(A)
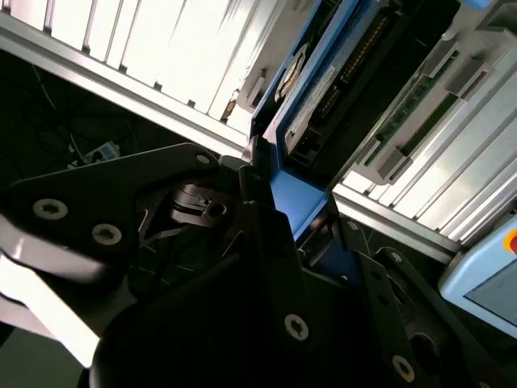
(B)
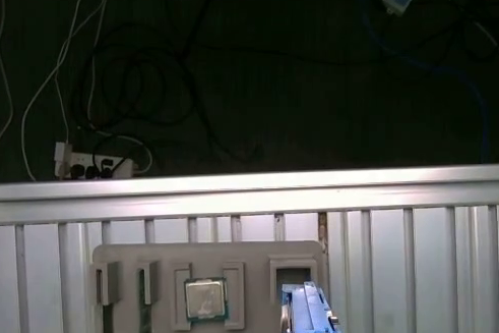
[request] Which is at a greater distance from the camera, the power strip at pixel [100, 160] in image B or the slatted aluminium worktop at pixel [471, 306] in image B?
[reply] The power strip.
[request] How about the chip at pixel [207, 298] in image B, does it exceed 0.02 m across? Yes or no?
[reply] Yes.
